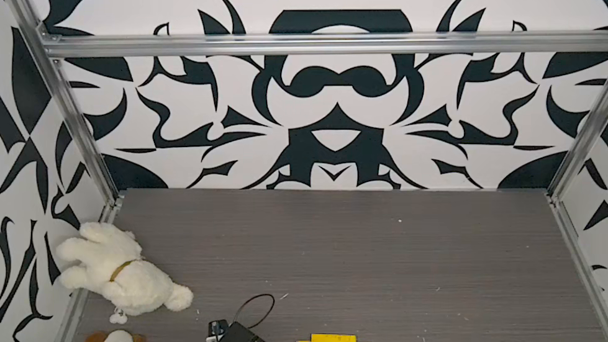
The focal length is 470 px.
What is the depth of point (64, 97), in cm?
101.4
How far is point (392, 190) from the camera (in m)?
1.28
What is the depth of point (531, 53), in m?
0.98
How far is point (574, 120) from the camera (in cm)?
111.3
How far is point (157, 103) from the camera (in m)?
1.06
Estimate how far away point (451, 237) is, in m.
1.19
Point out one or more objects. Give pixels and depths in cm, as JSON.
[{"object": "white plush teddy bear", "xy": [105, 257], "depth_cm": 96.9}]
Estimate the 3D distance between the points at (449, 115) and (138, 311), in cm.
82.1
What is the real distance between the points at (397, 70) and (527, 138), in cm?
38.6
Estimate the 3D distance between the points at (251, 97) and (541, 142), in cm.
71.8
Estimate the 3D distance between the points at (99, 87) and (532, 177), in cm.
108.6
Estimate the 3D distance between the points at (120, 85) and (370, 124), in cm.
56.8
